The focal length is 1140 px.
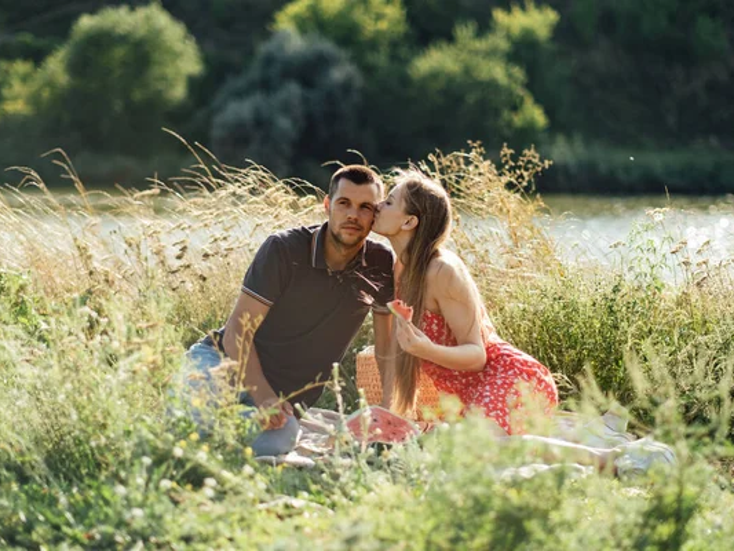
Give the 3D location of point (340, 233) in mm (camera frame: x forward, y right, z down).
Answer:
(4877, -112, -180)

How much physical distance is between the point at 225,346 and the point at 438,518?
2.09 meters

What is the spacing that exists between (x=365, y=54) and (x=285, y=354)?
38.8m

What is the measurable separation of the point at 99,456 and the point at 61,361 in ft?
1.29

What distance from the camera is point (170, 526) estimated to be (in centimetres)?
326

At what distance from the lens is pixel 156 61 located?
4363cm

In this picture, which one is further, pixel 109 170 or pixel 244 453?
pixel 109 170

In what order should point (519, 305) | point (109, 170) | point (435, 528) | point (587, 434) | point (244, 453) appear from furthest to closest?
point (109, 170) > point (519, 305) > point (587, 434) > point (244, 453) > point (435, 528)

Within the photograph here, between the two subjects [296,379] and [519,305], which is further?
[519,305]

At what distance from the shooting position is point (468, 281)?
195 inches

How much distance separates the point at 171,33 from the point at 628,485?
41.4 meters

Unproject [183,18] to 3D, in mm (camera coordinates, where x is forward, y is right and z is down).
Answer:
(68111, -10927, -15326)

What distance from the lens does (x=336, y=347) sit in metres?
5.15

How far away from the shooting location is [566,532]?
313 centimetres

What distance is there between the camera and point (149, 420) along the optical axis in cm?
365

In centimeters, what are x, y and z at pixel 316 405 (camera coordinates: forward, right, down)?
(635, -28, 73)

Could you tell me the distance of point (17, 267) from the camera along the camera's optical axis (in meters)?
7.19

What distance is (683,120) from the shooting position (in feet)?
158

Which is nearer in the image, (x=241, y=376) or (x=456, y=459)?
(x=456, y=459)

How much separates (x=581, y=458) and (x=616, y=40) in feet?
165

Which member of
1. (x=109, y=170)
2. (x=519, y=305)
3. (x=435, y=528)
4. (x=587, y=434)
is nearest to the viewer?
(x=435, y=528)

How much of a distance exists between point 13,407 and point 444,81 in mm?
36805

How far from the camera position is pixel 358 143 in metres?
38.1
